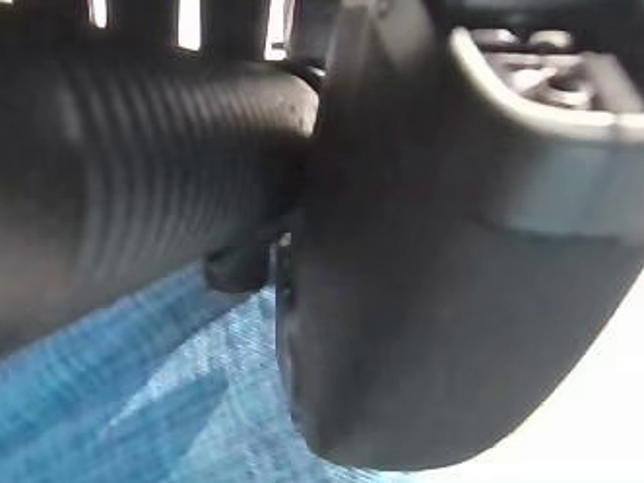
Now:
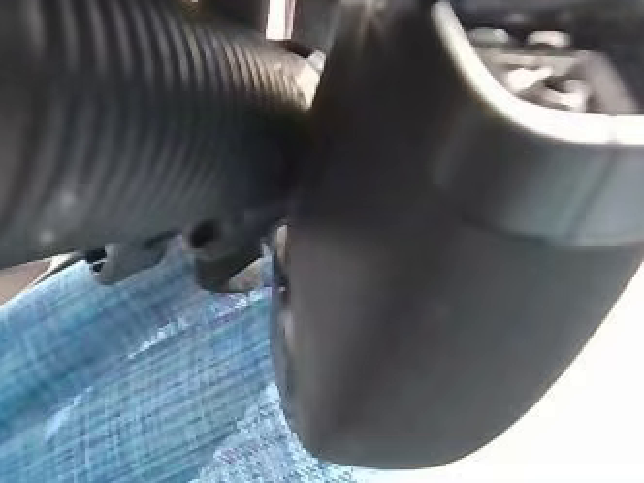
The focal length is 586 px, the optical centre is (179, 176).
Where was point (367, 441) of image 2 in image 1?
on the gripper
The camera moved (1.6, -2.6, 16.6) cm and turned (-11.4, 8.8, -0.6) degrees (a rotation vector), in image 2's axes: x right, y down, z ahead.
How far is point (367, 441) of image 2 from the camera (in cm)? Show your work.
In image 1: it moves with the camera, so can't triangulate
Depth by eye ≈ 7.8 cm
